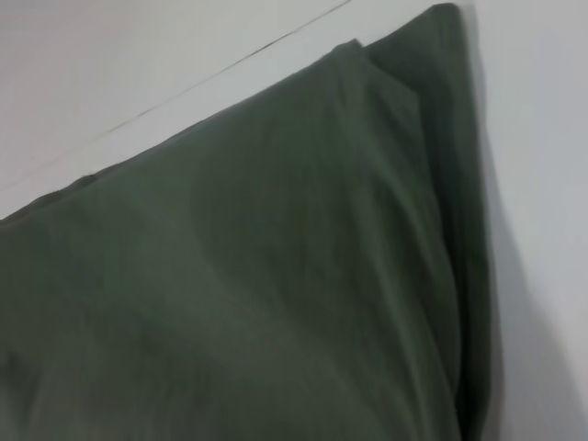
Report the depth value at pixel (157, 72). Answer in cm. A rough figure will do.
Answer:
41 cm.
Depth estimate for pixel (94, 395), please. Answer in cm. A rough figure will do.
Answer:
33 cm.
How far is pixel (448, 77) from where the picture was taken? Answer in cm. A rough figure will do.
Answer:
25 cm.
